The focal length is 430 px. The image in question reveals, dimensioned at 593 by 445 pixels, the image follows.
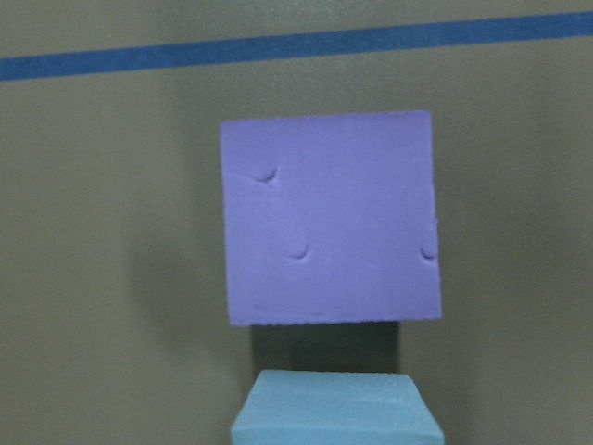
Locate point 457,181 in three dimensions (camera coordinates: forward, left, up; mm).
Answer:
(179, -67, 17)

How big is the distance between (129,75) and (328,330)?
0.140m

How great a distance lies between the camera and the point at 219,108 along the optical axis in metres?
0.184

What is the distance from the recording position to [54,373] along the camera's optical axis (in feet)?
0.621

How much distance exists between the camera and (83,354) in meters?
0.188

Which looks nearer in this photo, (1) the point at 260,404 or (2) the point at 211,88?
(1) the point at 260,404

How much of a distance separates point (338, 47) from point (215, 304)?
0.121 m

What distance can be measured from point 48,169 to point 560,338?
0.756ft

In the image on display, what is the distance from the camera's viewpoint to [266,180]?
12.3 cm

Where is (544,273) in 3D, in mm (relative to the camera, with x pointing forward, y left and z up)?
(177, -103, -22)

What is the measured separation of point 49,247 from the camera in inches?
7.42

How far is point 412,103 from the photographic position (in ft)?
0.588

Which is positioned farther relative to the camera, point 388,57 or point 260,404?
point 388,57

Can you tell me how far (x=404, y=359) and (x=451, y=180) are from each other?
3.07 inches

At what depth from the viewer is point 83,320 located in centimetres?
18.8

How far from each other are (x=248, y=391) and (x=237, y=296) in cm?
8.0

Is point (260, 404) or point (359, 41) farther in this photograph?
point (359, 41)

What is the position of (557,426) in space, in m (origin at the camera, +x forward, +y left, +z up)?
(0.178, -0.109, -0.086)

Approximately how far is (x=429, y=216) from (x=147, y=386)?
5.61 inches

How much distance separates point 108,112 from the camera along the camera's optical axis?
186 mm

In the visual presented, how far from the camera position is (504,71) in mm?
177
